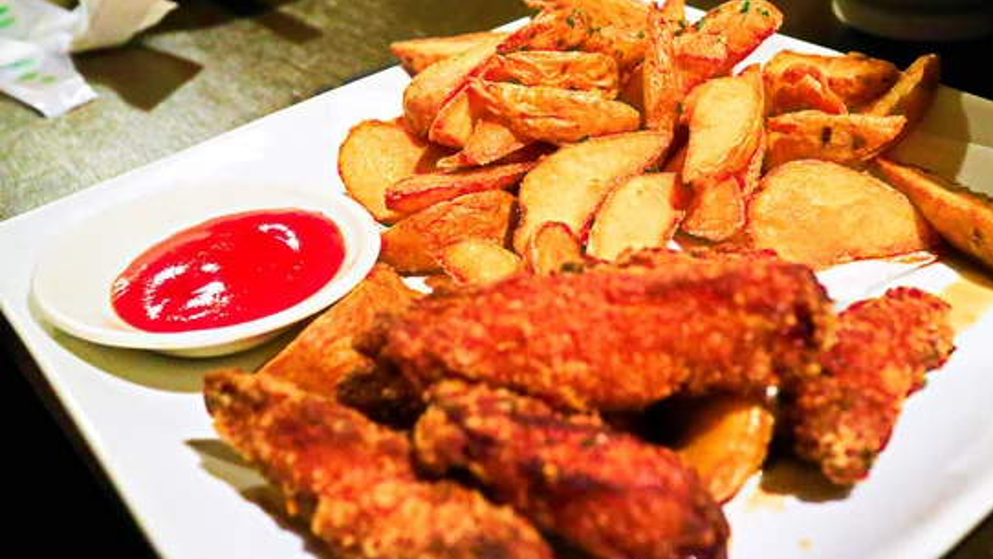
What is the longest dimension of the white ceramic dish at (163, 217)? Answer in a sentence.
Answer:
The overall length of the white ceramic dish at (163, 217) works out to 93mm.
Roughly how long would you say the red ketchup at (229, 270) is? Answer in a sentence.
Answer:
End to end, the red ketchup at (229, 270) spans about 61mm.
Tell me how wide the fried potato wedge with skin at (832, 215) is. Answer in a sentence.
Answer:
Side to side, the width of the fried potato wedge with skin at (832, 215) is about 26mm.
What's the camera's distance to the red ketchup at (229, 270)? Answer in a sentence.
Answer:
Measured from the camera, the red ketchup at (229, 270) is 326mm away.
What is the depth value of the fried potato wedge with skin at (832, 215)? Answer in a sentence.
Answer:
From the viewpoint of this photo, the fried potato wedge with skin at (832, 215) is 330mm away.
